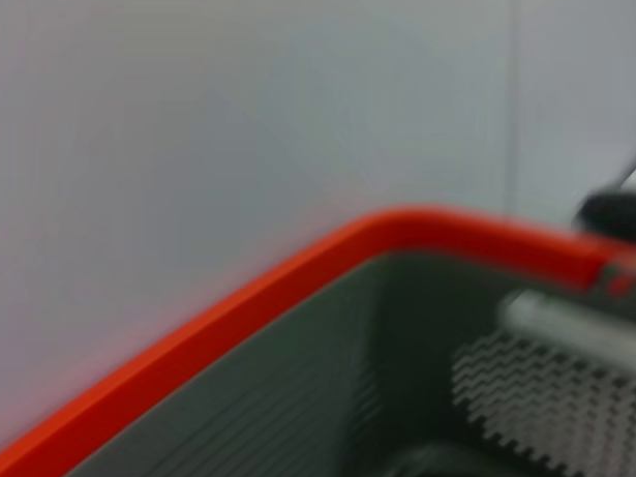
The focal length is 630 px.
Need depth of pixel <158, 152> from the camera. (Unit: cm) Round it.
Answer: About 25 cm
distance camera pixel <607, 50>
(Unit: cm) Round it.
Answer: About 55 cm
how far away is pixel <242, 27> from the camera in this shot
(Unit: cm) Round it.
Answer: About 26 cm
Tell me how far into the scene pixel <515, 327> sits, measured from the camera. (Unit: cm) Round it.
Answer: About 35 cm
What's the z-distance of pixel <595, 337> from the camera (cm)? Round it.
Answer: About 32 cm
